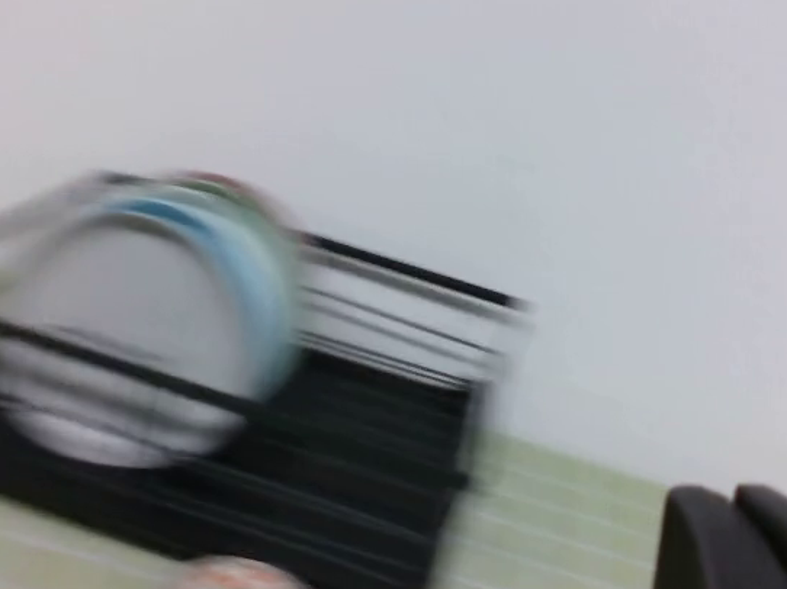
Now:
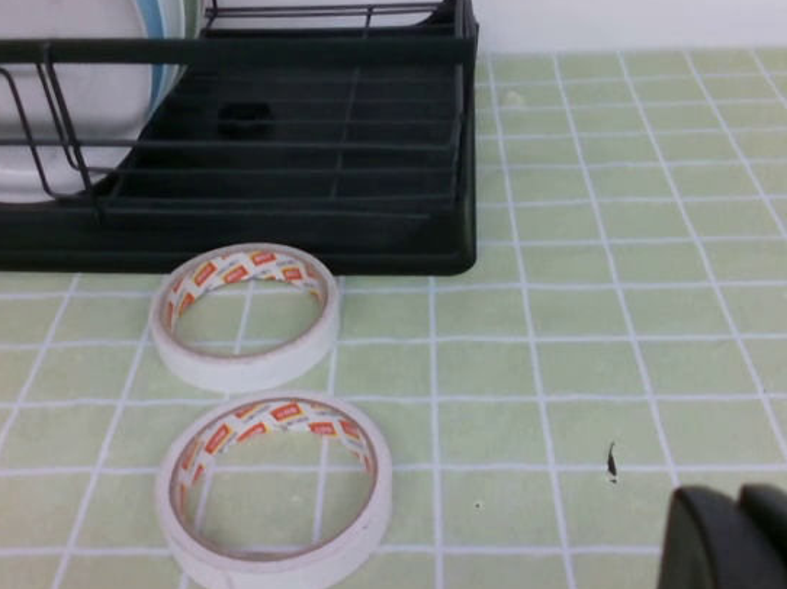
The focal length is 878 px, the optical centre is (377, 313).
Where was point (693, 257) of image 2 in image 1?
out of view
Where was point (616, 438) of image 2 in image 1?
out of view
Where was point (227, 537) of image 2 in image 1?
out of view
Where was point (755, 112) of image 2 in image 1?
hidden
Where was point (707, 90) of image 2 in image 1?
hidden
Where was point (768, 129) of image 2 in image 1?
hidden
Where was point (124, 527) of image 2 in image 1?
out of view
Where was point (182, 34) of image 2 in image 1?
[276, 375]
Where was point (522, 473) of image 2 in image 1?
out of view
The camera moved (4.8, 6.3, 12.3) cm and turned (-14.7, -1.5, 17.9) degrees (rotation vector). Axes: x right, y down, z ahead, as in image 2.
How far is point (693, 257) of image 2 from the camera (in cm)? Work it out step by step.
In image 1: out of view, so can't triangulate
Depth ~ 48.7 cm
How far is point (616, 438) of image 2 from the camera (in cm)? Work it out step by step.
In image 1: out of view, so can't triangulate
Depth ~ 39.1 cm
